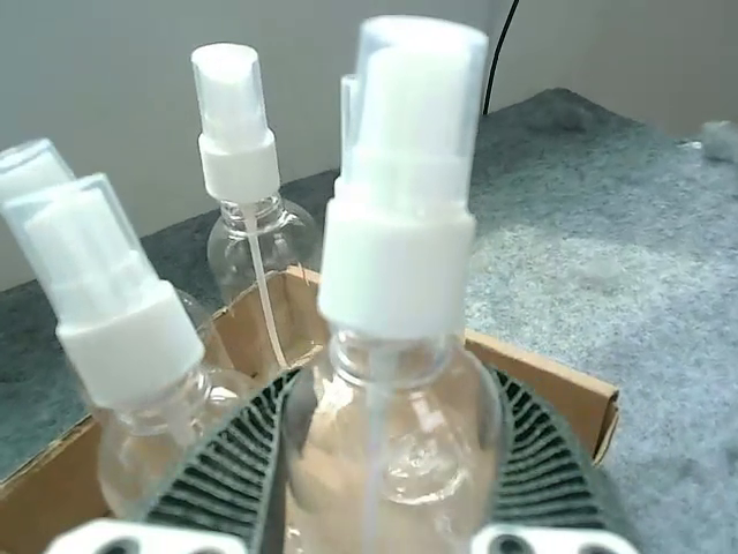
I'm checking: the box near [542, 381] further than 4 inches from the camera? (Y/N) Y
How far does the camera sit from pixel [592, 128]? 16.0 inches
How far does the camera sit from pixel [623, 180]? 13.6 inches
Distance of pixel [510, 322] from the lens? 10.1 inches
Am I right that pixel [34, 290] is closer to the camera than pixel [498, 294], or not? (Y/N) N
